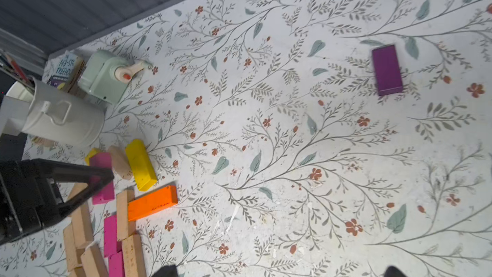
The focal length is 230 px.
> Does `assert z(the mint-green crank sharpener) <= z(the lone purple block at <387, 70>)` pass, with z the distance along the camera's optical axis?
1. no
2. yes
1
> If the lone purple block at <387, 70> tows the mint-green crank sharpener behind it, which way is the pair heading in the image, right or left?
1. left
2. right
2
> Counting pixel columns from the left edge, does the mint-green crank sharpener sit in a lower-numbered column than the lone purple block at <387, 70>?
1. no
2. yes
2
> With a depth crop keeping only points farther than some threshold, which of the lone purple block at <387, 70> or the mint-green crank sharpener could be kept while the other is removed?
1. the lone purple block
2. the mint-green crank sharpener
2
